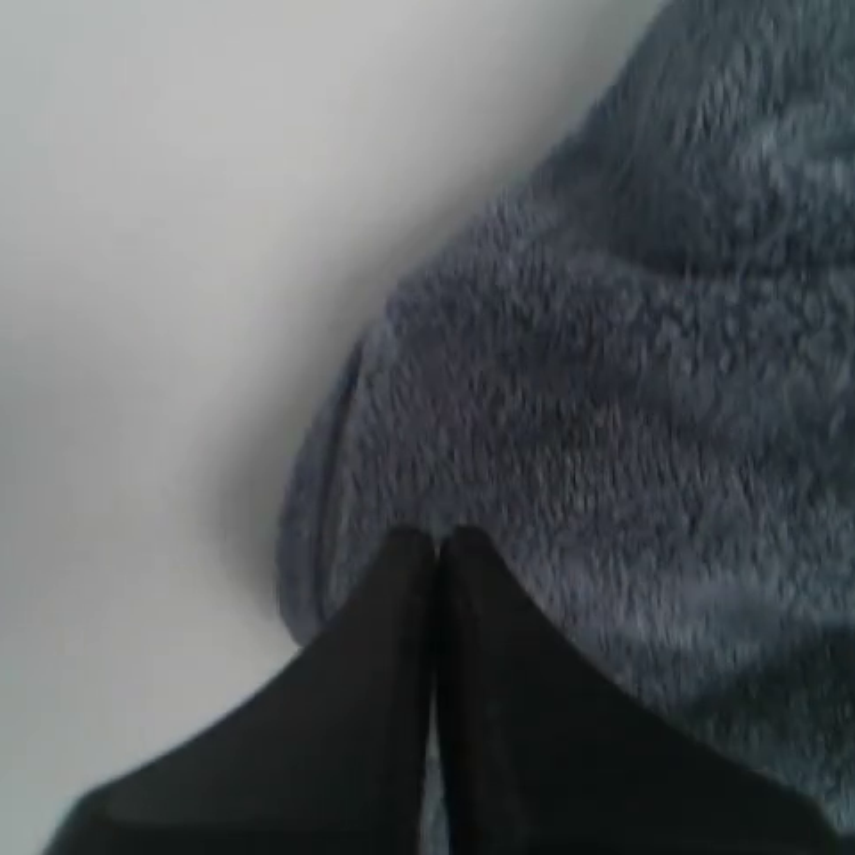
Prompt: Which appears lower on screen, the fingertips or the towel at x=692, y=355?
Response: The fingertips are lower in the photo.

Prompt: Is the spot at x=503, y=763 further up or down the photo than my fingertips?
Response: The spot at x=503, y=763 is further down in the photo.

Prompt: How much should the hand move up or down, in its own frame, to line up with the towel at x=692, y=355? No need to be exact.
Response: 1 inch up.

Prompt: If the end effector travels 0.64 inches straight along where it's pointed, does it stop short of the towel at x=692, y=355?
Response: Yes.

